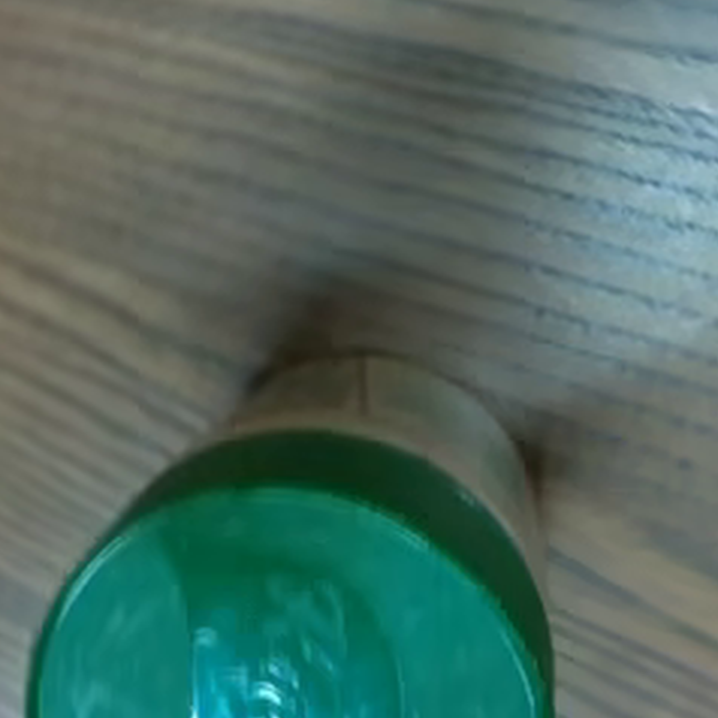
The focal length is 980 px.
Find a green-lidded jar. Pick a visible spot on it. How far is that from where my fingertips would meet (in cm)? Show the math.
Where the fingertips would meet: pixel (321, 662), depth ~ 9.5 cm
Green-lidded jar: pixel (288, 698), depth ~ 11.5 cm
Forward = object depth - fingertip depth = 11.5 - 9.5 = 2.0 cm
Right of the fingertips ~ -0.4 cm
Down from the fingertips ~ 1.2 cm
Total distance = sqrt(forward**2 + right**2 + down**2) = sqrt(2.0**2 + (-0.4)**2 + 1.2**2) = 2.4 cm
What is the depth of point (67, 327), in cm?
20.6
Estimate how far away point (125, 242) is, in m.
0.20
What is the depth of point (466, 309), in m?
0.19
